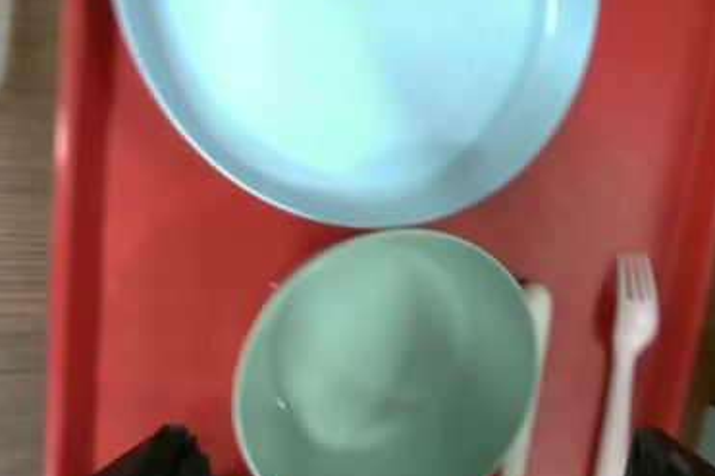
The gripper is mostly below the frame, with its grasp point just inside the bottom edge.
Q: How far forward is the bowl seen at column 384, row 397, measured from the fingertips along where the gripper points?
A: Around 15.0 centimeters forward.
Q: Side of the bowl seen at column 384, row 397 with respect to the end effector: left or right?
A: Looks like left.
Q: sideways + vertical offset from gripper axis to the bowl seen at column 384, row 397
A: The gripper should go 1.4 centimeters left and 11.7 centimeters down.
